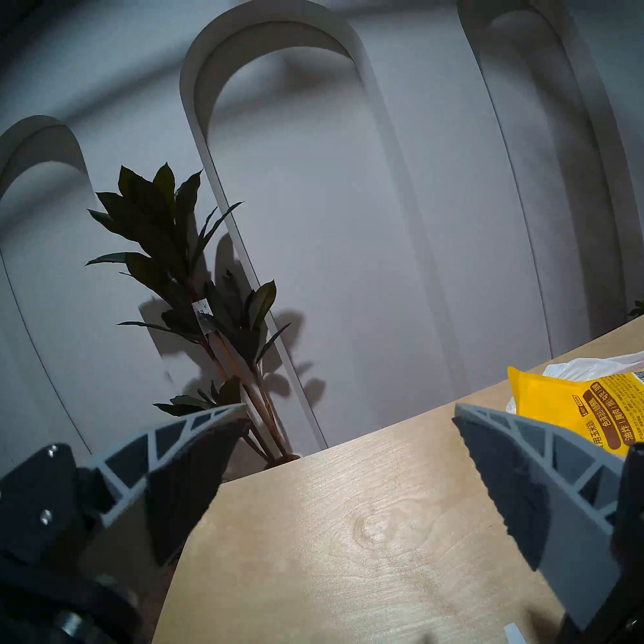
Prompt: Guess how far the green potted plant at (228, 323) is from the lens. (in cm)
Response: It's about 123.2 cm away.

